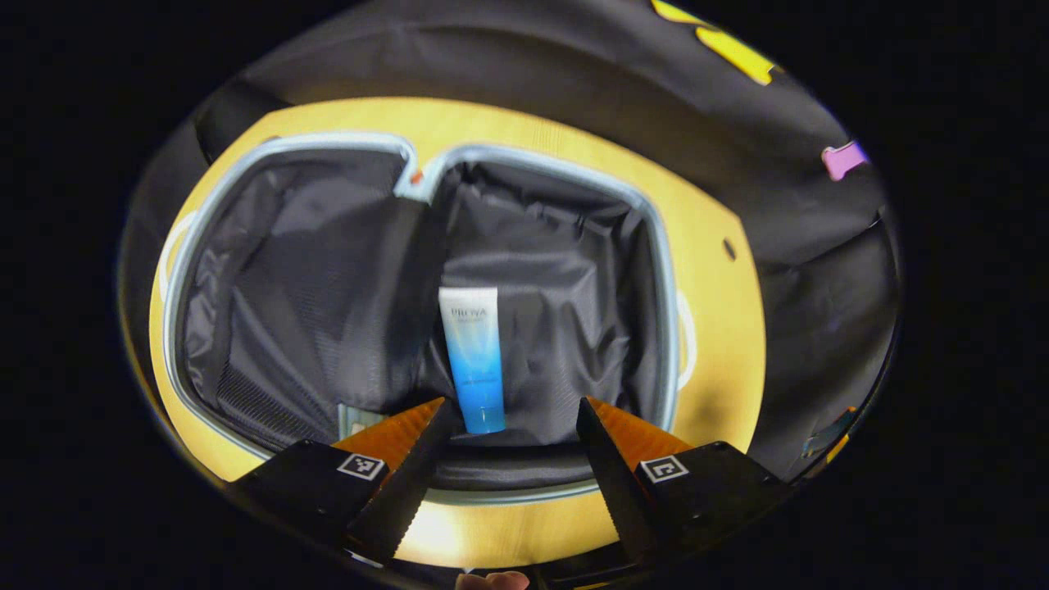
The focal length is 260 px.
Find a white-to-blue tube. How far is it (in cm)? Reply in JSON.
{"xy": [468, 304], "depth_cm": 20.1}
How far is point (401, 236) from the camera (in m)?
0.153
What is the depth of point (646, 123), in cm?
28.2
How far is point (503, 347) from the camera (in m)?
0.213
